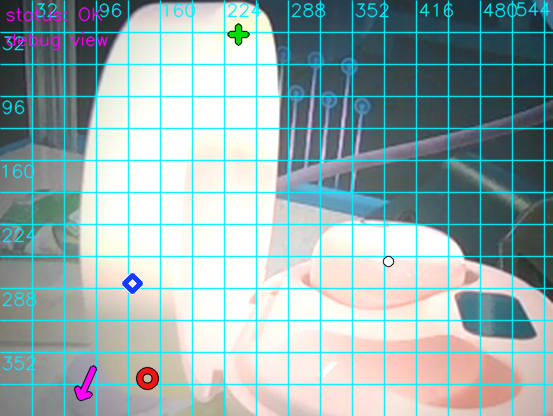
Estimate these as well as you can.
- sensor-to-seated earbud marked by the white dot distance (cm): 9
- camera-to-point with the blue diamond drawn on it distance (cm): 6
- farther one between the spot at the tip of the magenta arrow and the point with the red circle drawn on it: spot at the tip of the magenta arrow
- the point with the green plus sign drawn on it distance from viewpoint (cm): 9
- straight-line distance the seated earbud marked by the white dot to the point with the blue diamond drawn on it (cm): 3
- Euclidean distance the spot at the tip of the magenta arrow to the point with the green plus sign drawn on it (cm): 38
